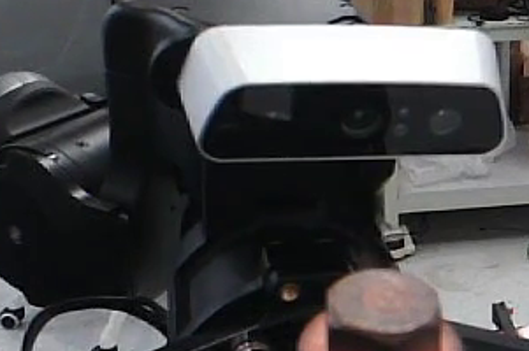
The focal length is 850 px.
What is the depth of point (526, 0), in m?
2.567
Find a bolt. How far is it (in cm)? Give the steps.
Position in the image: (385, 313)
Opposite edges: (329, 322), (442, 322)
Apparent span = 442 - 329 = 113 px
Real span: about 1.3 cm
Depth = focal length * real span / apparent span = 850 * 1.3 / 113 = 9.8 cm
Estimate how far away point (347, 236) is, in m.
0.211
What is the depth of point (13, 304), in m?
2.478
